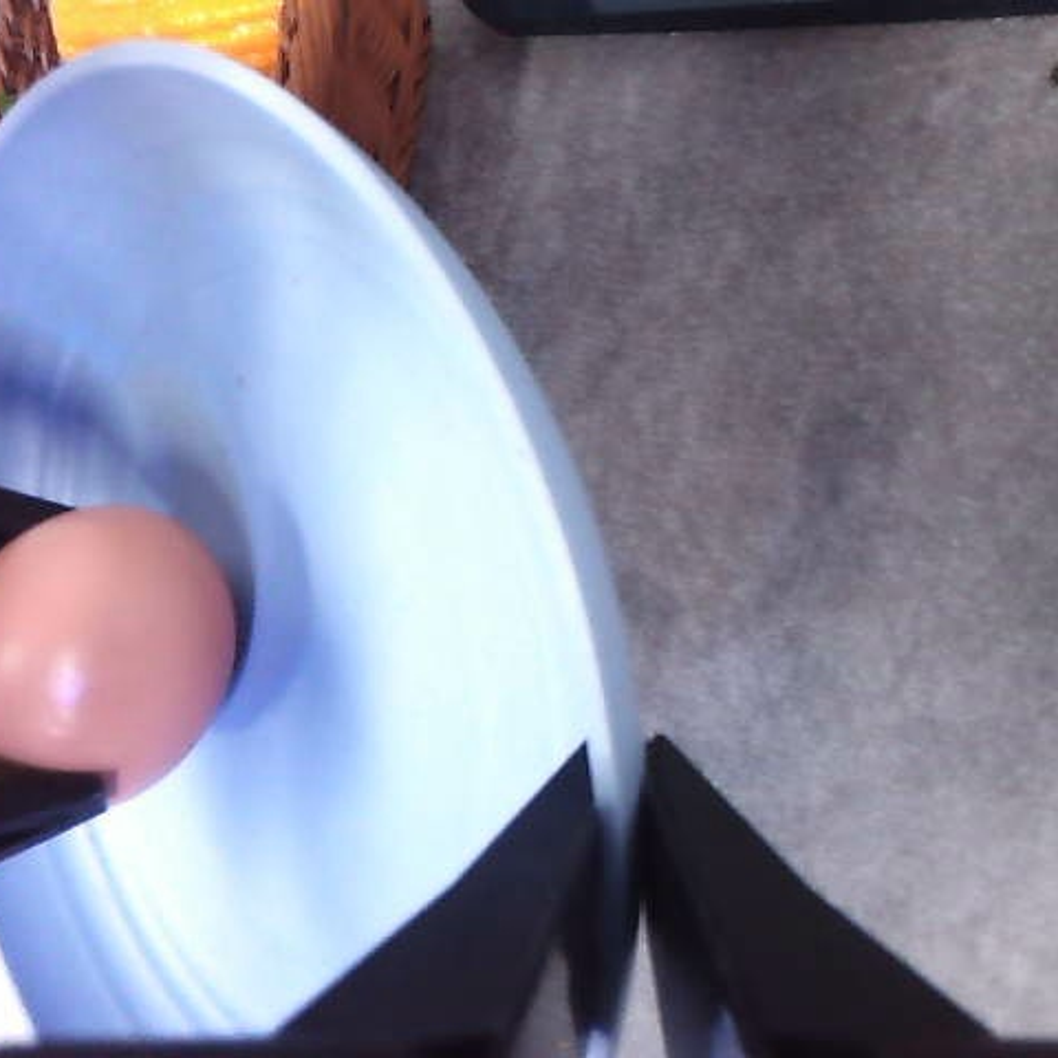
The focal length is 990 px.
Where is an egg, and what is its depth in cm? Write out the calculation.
Position in the image: (91, 638)
Opposite edges: (69, 769), (112, 506)
Apparent size = sqrt((112 - 69)**2 + (769 - 506)**2) = 266 px
Real size ~ 4.6 cm
Distance from the camera = focal length * real size / apparent size = 990 * 4.6 / 266 = 17.1 cm
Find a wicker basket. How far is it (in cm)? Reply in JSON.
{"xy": [351, 56], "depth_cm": 26.7}
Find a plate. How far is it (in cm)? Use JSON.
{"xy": [199, 318], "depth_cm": 17.4}
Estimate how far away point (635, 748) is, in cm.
10.3
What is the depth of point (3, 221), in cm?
17.4
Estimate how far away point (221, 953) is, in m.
0.187
